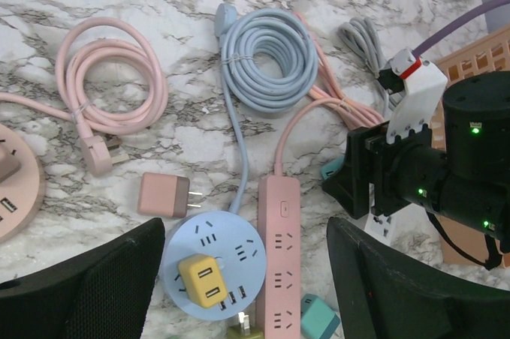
1. Tell me: which way should the gripper move sideways to avoid the long pink power strip, left or right?
A: right B: left
B
2. Is the straight-line separation between the mustard-yellow boxy plug adapter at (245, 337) and the gripper's fingertips more than 100 mm?
A: No B: Yes
B
3. Which vertical direction in the frame gets the mustard-yellow boxy plug adapter over to the long pink power strip?
A: up B: down
A
4. Does pushing the gripper 250 mm ahead make its fingertips overshoot the long pink power strip?
A: Yes B: No
A
